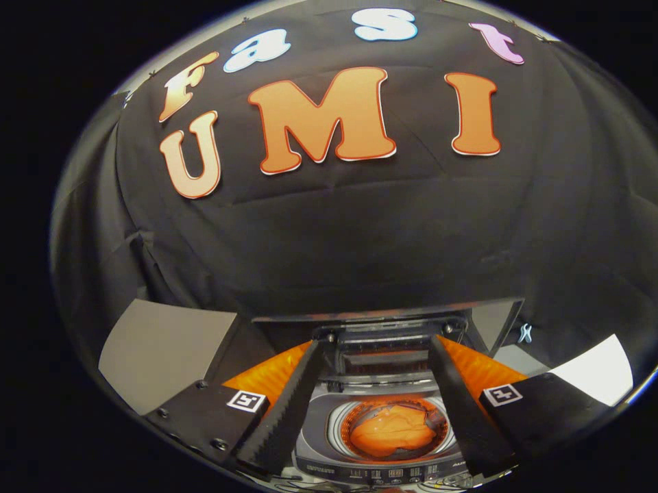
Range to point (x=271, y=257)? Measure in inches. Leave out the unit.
29.2
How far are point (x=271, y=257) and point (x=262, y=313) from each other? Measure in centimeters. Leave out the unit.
35.1
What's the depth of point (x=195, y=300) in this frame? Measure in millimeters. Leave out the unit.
933
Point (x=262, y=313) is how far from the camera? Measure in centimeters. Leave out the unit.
90.7
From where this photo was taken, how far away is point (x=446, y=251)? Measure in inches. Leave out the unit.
25.6
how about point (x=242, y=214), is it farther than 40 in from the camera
no
